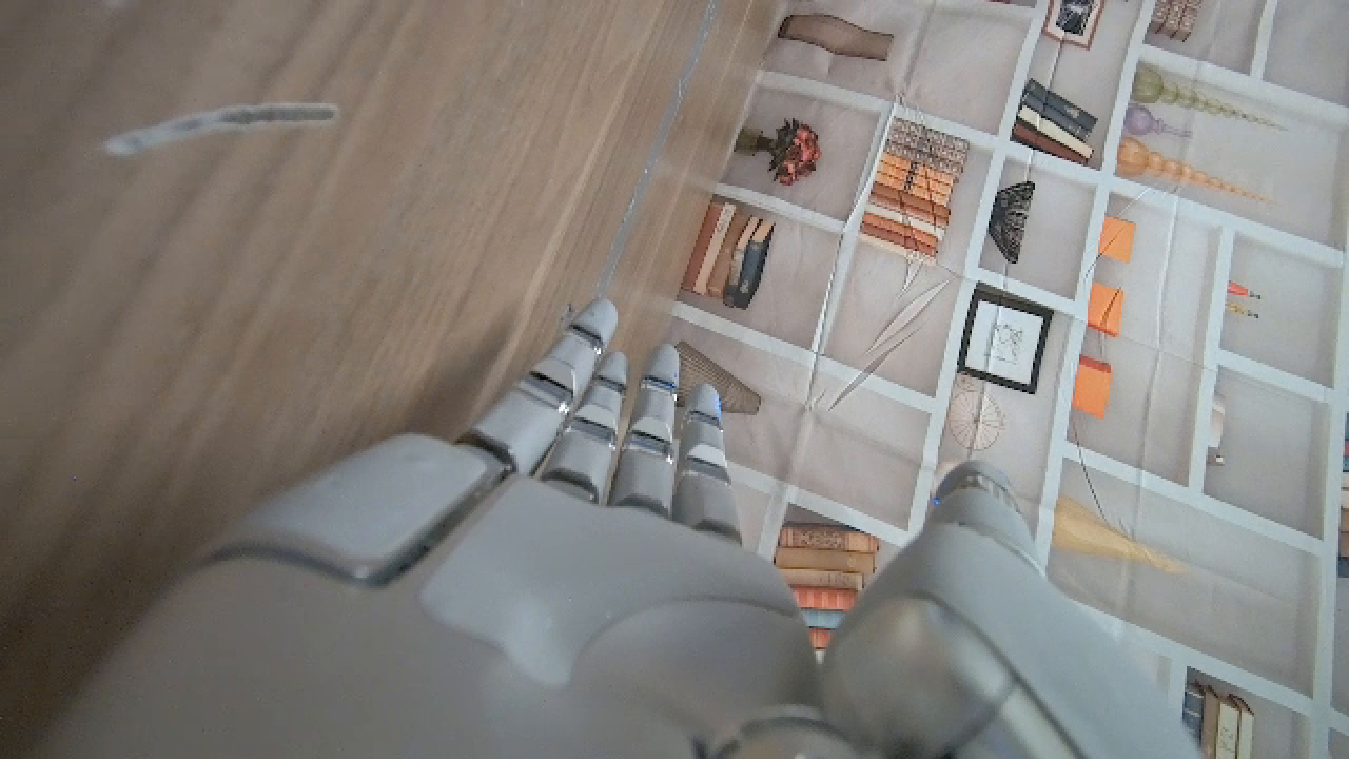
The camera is 4 inches above the table.
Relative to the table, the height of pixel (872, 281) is 9 inches.
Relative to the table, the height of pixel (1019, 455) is 17 inches.
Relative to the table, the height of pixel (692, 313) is 1 inch.
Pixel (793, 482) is 8 inches above the table.
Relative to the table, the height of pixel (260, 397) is 0 inches.
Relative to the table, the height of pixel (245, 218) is 0 inches.
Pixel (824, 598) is 10 inches above the table.
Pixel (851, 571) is 11 inches above the table.
